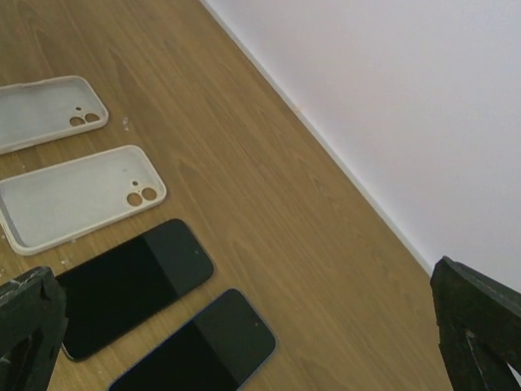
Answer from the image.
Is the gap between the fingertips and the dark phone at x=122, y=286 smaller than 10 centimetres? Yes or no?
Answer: No.
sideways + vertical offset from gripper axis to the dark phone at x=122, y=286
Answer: Left 11.0 centimetres, down 18.4 centimetres.
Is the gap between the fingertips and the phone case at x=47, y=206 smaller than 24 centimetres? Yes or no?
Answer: No.
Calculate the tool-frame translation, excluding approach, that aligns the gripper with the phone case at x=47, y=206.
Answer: Left 18.5 centimetres, down 13.1 centimetres.
